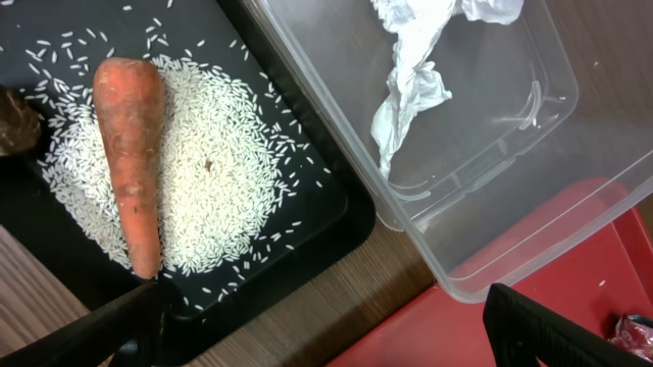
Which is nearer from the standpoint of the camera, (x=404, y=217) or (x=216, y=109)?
(x=404, y=217)

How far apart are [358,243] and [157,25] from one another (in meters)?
0.203

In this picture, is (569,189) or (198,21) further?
(569,189)

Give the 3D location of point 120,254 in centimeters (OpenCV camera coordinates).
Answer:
(-14.9, 5.1, 23.7)

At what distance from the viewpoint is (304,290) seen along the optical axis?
269 millimetres

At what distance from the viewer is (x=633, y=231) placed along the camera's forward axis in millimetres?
293

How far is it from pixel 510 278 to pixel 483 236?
0.387ft

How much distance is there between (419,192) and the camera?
262 millimetres

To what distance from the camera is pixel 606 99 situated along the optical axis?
10.86 inches

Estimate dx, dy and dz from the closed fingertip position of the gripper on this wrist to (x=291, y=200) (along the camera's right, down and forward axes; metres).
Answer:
(-0.026, -0.022, 0.154)

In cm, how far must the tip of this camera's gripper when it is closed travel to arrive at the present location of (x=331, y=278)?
18.1

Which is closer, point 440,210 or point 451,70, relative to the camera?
point 451,70

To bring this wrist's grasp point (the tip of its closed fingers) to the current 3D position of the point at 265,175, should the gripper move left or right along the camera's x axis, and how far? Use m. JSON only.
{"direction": "left", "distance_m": 0.044}

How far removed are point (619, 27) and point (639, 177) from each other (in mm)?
134

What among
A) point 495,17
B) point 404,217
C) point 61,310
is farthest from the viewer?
point 61,310

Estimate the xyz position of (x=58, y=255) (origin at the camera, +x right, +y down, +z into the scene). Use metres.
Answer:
(-0.179, 0.048, 0.219)

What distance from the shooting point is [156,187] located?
22.6cm

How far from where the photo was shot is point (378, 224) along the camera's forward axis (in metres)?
0.267

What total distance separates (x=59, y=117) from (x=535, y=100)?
34.6cm

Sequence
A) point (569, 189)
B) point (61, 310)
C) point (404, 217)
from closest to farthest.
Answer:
point (404, 217), point (61, 310), point (569, 189)

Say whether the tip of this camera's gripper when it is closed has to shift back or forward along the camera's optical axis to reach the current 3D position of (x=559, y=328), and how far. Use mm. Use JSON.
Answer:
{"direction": "back", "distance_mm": 28}

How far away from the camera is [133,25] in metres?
0.211

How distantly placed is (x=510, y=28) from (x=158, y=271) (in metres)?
0.322

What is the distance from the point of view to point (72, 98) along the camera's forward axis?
0.214 m

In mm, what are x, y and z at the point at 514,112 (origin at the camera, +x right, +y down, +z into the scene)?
(150, -57, 262)

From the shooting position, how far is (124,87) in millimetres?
184

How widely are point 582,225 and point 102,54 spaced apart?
0.301m
